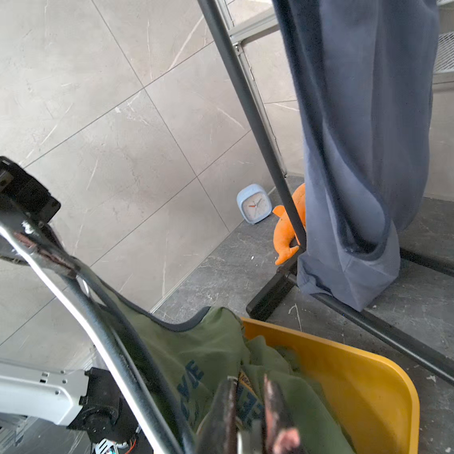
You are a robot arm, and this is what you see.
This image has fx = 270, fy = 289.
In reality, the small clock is 9.2 centimeters wide.
